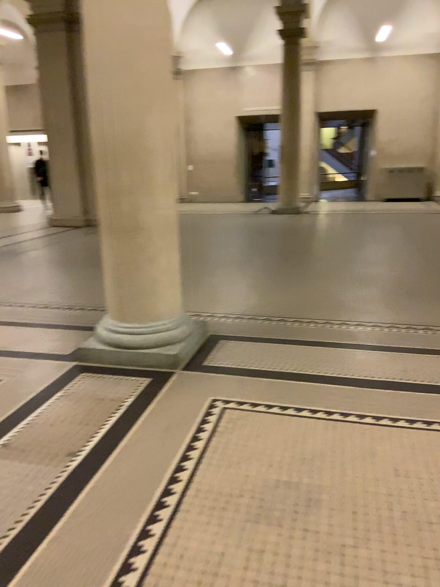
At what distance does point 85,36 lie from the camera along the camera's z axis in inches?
115

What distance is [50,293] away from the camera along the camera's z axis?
16.1ft

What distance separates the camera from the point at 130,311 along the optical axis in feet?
10.6

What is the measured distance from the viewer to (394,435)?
2359 mm

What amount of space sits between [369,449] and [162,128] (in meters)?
2.15

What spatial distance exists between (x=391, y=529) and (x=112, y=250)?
7.34 ft

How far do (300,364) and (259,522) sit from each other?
1495mm

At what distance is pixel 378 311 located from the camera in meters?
4.20

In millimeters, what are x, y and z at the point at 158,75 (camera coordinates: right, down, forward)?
(-363, -1258, 2906)

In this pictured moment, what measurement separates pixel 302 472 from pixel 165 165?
1961 millimetres

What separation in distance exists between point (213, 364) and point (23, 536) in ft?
5.56

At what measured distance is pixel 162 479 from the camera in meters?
2.08

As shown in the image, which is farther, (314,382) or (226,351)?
(226,351)

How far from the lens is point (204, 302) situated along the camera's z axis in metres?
4.61

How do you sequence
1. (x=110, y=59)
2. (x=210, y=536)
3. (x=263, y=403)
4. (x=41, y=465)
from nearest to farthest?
(x=210, y=536) → (x=41, y=465) → (x=263, y=403) → (x=110, y=59)

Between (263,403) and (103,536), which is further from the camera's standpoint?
(263,403)

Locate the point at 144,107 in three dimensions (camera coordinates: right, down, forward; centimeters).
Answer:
(-45, -107, 292)

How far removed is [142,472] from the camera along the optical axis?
2.13m

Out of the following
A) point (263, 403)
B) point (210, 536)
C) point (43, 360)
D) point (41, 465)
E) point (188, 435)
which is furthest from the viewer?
point (43, 360)

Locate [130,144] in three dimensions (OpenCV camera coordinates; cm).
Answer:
(-54, -88, 300)

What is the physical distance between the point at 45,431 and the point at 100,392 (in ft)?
1.49

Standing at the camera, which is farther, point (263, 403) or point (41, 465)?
point (263, 403)

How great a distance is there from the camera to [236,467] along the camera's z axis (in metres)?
2.16
